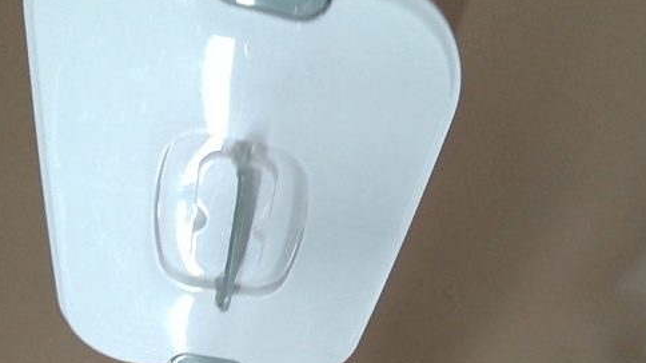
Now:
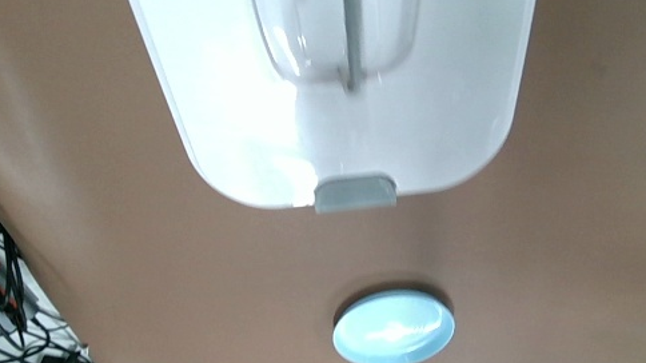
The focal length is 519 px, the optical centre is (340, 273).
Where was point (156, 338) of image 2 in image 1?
out of view
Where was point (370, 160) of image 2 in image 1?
[228, 349]
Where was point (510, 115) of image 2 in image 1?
[353, 346]
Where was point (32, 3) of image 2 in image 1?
out of view
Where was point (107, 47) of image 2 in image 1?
[17, 157]
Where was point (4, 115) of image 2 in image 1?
out of view
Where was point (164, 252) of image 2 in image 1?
[13, 337]
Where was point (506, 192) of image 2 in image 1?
out of view
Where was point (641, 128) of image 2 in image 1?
[472, 346]
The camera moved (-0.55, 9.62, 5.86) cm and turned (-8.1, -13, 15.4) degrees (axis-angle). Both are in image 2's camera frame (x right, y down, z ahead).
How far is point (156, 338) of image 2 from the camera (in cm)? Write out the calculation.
In image 1: out of view, so can't triangulate
Depth by eye ≈ 80.1 cm
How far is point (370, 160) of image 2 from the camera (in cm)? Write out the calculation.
In image 1: (228, 349)
Lens distortion: small
With the camera's turn undone = (228, 349) rotated by (8.1, 13, -15.4) degrees = (361, 285)
Shift in y = 285 - 160 = 125 px
Pixels from centre = 285 - 273 = 12 px
Depth = (focal length * move down - pixels from centre * move ahead) / shift = (519 * 9.62 - 12 * 5.86) / 125 = (4992.78 - 70.32) / 125 = 4922.46 / 125 = 39.4 cm
